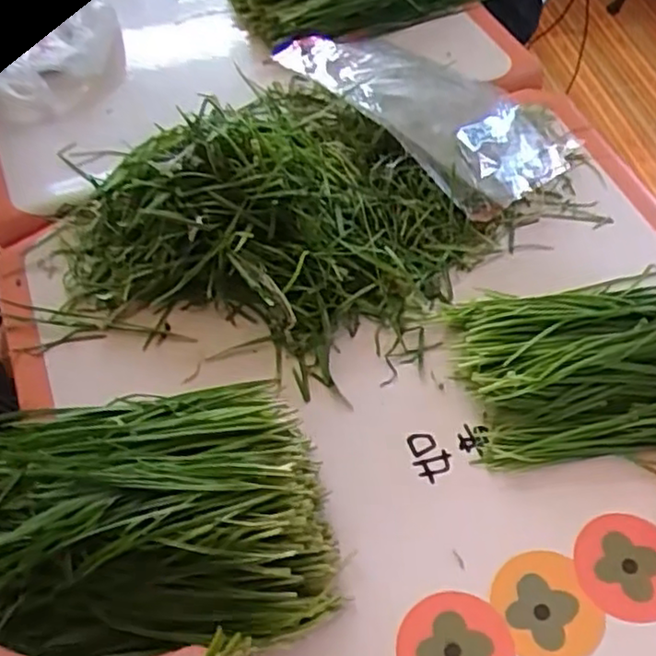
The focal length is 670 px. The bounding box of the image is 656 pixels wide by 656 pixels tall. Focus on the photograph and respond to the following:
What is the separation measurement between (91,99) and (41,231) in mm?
248

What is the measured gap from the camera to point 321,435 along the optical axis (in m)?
0.67

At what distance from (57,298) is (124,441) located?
0.22 m

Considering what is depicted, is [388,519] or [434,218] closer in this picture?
[388,519]

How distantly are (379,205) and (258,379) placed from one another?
0.25 metres

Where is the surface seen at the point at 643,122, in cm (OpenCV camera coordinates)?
(92.1, -60.1, 195.9)

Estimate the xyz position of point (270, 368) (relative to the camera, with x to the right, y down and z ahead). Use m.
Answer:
(-0.061, 0.042, 0.710)

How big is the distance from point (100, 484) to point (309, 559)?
0.621 ft

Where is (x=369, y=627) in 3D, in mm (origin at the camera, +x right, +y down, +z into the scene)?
(35, 259, 579)

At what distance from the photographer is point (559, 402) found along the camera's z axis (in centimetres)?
67.7

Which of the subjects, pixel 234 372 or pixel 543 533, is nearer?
pixel 543 533

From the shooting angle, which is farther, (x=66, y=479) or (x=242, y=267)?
(x=242, y=267)

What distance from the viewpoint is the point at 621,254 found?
0.79 m

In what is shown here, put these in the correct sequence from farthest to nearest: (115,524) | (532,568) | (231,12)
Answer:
1. (231,12)
2. (532,568)
3. (115,524)

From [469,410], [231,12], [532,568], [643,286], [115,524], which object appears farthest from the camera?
[231,12]

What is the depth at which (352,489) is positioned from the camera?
2.111ft

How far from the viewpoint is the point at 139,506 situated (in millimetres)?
554

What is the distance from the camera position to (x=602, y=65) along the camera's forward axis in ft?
6.58

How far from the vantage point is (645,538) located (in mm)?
622

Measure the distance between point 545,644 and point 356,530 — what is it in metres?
0.19

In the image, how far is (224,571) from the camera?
55.3 centimetres

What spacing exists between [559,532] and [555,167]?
46.2cm

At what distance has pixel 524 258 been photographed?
0.79 meters
